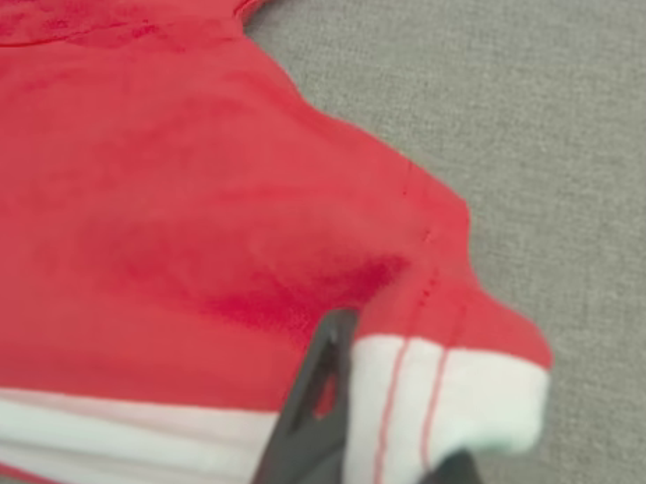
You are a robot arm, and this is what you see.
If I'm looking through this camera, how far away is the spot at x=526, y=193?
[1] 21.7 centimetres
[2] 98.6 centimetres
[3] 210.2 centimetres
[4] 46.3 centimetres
[1] 21.7 centimetres
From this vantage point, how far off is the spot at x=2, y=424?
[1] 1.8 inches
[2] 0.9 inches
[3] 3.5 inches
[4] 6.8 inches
[4] 6.8 inches
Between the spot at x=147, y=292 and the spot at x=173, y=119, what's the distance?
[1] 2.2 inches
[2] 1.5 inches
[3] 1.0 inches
[1] 2.2 inches
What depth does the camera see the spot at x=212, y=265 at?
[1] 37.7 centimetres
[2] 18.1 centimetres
[2] 18.1 centimetres
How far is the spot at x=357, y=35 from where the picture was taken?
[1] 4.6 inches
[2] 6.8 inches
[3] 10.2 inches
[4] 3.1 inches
[3] 10.2 inches
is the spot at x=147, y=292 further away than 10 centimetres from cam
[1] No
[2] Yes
[2] Yes
